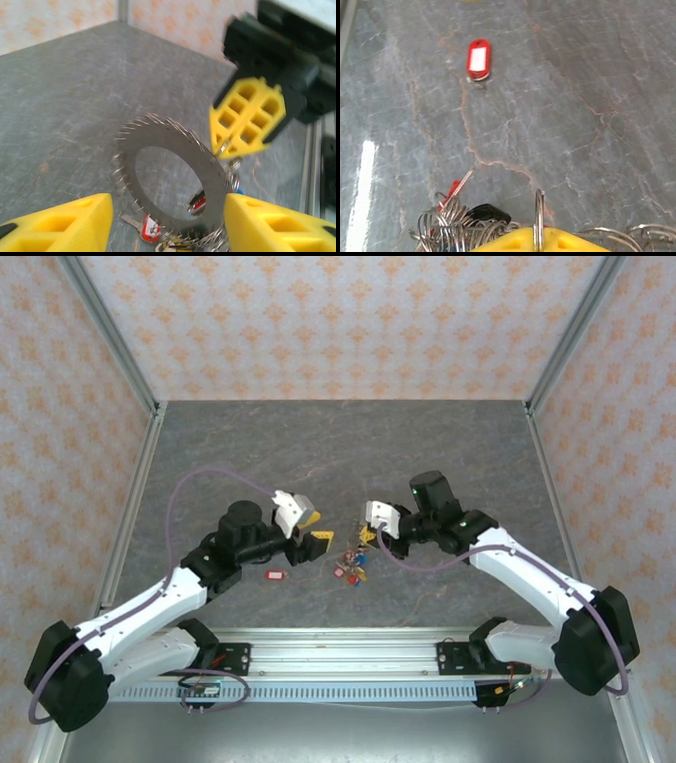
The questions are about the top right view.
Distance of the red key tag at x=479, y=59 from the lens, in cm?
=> 32.1 centimetres
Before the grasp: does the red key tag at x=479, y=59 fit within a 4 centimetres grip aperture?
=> yes
